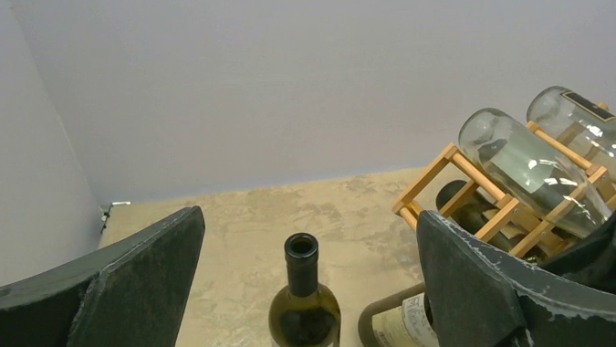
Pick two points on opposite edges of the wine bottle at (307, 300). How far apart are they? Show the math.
True size ≈ 6.3 cm
Edge pixels: (273, 300), (336, 300)
Apparent size = 336 - 273 = 63 px
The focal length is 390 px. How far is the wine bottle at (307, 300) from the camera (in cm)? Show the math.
Depth = focal length * true size / apparent size = 390 * 6.3 / 63 = 39.0 cm
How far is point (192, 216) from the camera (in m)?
0.13
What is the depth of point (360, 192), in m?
0.83
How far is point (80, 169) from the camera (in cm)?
74.1
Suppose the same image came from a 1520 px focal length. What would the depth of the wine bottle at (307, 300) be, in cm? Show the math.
Depth = focal length * true size / apparent size = 1520 * 6.3 / 63 = 152.0 cm
